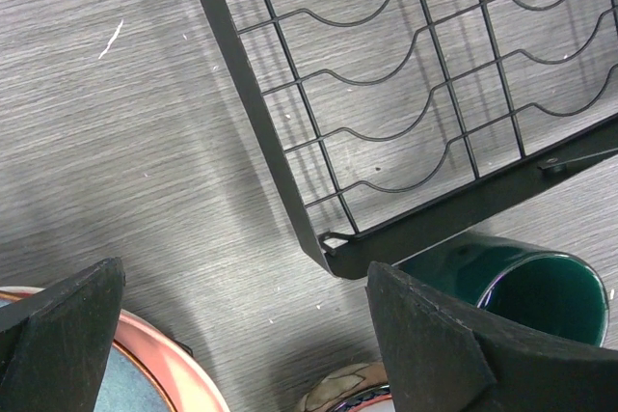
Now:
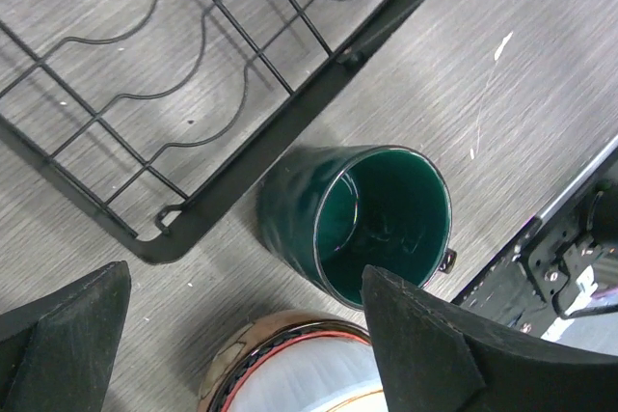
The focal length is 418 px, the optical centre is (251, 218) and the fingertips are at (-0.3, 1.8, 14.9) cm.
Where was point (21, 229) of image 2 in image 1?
[212, 203]
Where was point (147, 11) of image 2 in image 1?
[388, 69]
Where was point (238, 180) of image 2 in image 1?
[408, 236]
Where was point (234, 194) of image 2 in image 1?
[405, 246]
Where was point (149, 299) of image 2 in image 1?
[281, 305]
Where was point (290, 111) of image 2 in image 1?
[471, 193]
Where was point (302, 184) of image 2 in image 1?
[471, 258]
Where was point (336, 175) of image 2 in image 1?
[517, 261]
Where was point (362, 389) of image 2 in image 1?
out of view
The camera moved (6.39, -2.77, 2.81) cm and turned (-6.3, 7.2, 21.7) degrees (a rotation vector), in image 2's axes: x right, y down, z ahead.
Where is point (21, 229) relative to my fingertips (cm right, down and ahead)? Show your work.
Match in image 1: (212, 203)
Lens distortion: small
With the camera's turn undone = (212, 203) rotated by (6.3, -7.2, -21.7) degrees = (147, 183)
Parallax in x = 147 - 21 = 126 px
Pixels from centre = 147 - 251 = -104 px
Depth = (focal length * move right - pixels from centre * move ahead) / parallax = (418 * 6.39 - (-104) * 2.81) / 126 = (2671.02 - (-292.24)) / 126 = 2963.26 / 126 = 23.5 cm
Right of the camera: about -13.1 cm
Down from the camera: about 0.6 cm
Offset = (right, down, depth) - fingertips = (-13.1, 0.6, 23.5) - (-0.3, 1.8, 14.9) = (-12.8, -1.2, 8.6) cm
Is that point where the fingertips would close? no
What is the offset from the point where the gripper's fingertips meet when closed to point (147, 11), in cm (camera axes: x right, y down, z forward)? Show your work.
Match in image 1: (388, 69)
Lens distortion: small
With the camera's turn undone = (388, 69) rotated by (6.3, -7.2, -21.7) degrees = (264, -12)
Parallax in x = 264 - 147 = 117 px
Pixels from centre = 264 - 251 = 13 px
Depth = (focal length * move right - pixels from centre * move ahead) / parallax = (418 * 6.39 - 13 * 2.81) / 117 = (2671.02 - 36.53) / 117 = 2634.49 / 117 = 22.5 cm
Right of the camera = (x - centre x) * depth / focal length = (147 - 251) * 22.5 / 418 = -5.6 cm
Down from the camera = (y - centre y) * depth / focal length = (11 - 218) * 22.5 / 418 = -11.1 cm
Offset = (right, down, depth) - fingertips = (-5.6, -11.1, 22.5) - (-0.3, 1.8, 14.9) = (-5.3, -12.9, 7.6) cm
Is that point where the fingertips would close? no
